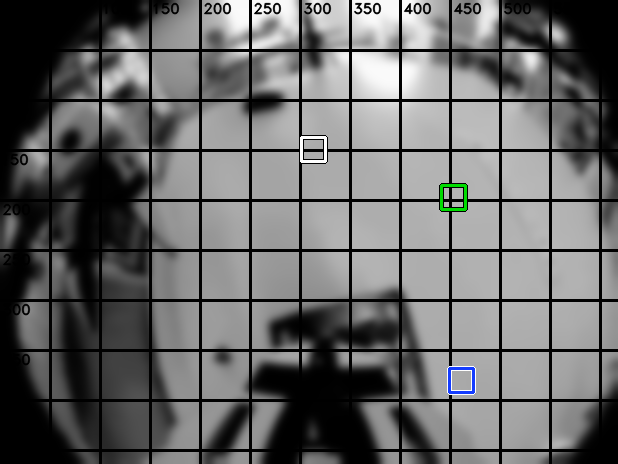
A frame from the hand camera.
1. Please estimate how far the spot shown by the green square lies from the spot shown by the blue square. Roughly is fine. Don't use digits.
Nine inches
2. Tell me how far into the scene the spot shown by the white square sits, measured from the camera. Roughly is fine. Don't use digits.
Eleven inches
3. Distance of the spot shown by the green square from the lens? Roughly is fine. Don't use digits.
Nine inches
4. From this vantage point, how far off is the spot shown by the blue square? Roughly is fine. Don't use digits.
Six inches
